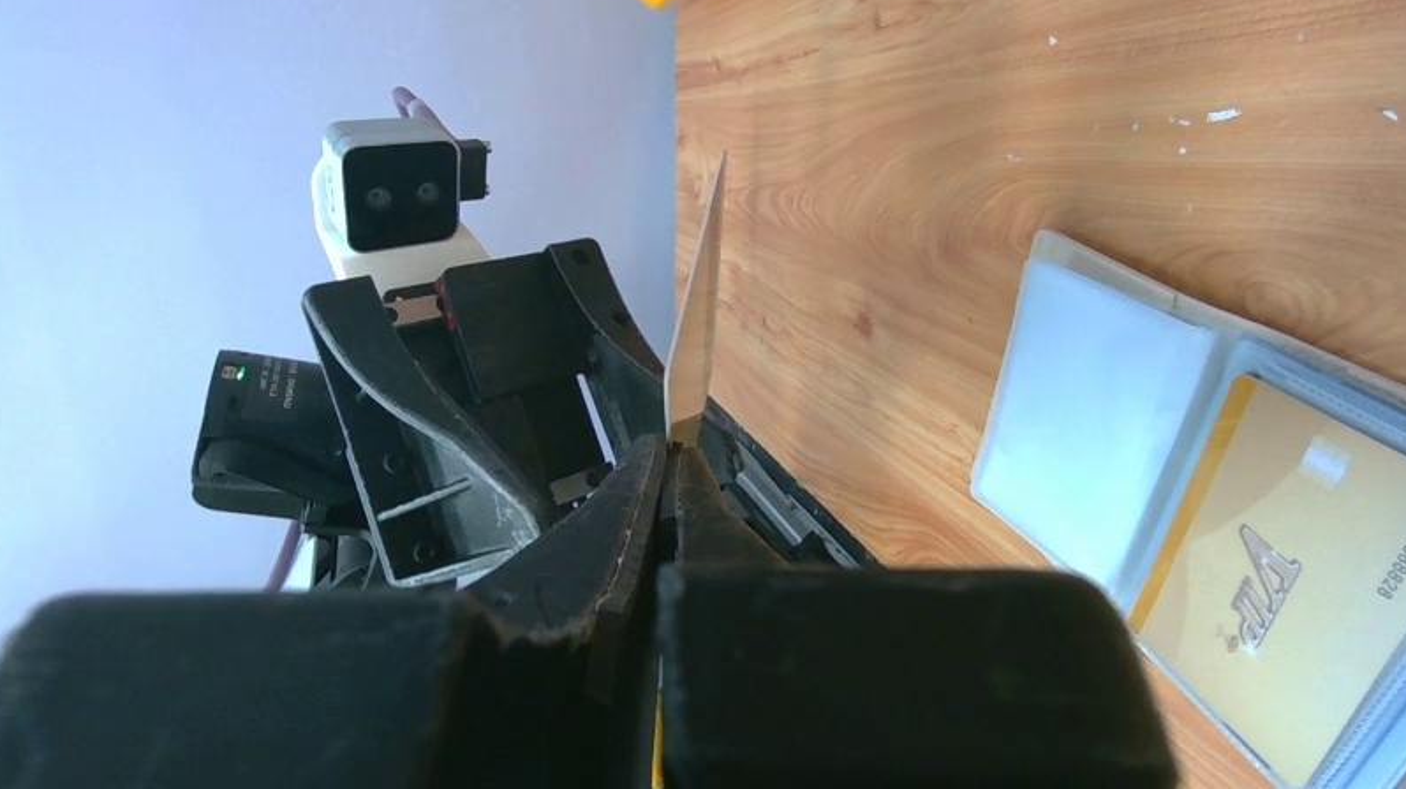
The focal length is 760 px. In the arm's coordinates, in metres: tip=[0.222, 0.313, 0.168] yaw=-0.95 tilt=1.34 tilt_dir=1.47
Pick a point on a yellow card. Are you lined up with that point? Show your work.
Yellow card: at (1306, 559)
Going straight down, the gripper lands at: (1224, 400)
Error right in the image ≈ 0.025 m
Error up in the image ≈ -0.032 m
Image right, in the arm's axes = (cos(yaw), sin(yaw)) = (cos(-0.95), sin(-0.95)) = (0.582, -0.813)
Image up, in the arm's axes = (-sin(yaw), cos(yaw)) = (0.813, 0.582)
Move = error right * image right + error up * image up = 0.025 * (0.582, -0.813) + (-0.032) * (0.813, 0.582) = (-0.011, -0.039) m
Target = tip + move = (0.222, 0.313) + (-0.011, -0.039) = (0.211, 0.274) m
Distance to move = sqrt((-0.011)^2 + (-0.039)^2) = 0.041 m
Lined up (within 0.02 m)? 0.041 >= 0.02, so no
